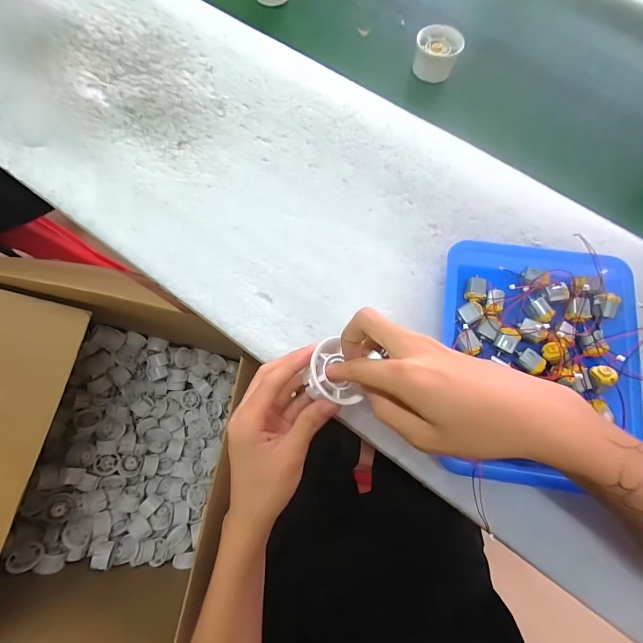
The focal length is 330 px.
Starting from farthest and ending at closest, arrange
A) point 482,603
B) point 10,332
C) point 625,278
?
point 10,332
point 482,603
point 625,278

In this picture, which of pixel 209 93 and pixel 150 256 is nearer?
pixel 150 256

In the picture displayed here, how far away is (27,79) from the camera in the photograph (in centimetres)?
40.1

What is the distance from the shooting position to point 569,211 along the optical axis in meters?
0.36

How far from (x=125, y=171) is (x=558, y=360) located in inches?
19.69

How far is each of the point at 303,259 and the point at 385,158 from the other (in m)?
0.16

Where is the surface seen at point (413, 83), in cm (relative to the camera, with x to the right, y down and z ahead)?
(12.4, -32.2, 44.0)

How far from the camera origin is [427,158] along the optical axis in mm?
376

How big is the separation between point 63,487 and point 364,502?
732 millimetres

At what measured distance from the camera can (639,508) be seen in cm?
19.5

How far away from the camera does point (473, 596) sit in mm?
377

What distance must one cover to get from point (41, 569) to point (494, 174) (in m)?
1.09

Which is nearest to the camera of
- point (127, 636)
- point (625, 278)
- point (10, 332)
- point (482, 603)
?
point (625, 278)

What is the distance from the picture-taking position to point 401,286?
0.34m

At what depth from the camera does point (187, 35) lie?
422 millimetres

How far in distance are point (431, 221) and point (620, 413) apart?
0.824 feet

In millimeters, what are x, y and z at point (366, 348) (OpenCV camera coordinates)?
(38, 23, 272)

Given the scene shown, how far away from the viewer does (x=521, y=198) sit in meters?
0.36

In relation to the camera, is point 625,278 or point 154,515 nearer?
point 625,278

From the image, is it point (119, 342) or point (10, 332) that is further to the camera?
point (119, 342)

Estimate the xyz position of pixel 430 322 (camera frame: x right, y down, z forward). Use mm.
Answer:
(110, 1, 329)

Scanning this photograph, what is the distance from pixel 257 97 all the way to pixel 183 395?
826 mm

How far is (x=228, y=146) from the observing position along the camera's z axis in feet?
1.27
